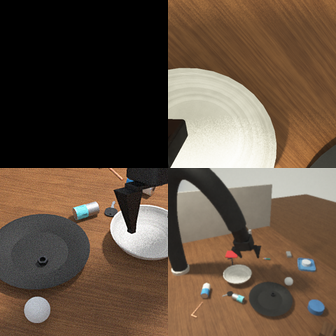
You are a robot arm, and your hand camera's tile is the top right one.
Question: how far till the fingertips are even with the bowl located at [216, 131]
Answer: 82mm

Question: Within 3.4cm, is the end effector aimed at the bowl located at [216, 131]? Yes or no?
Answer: no

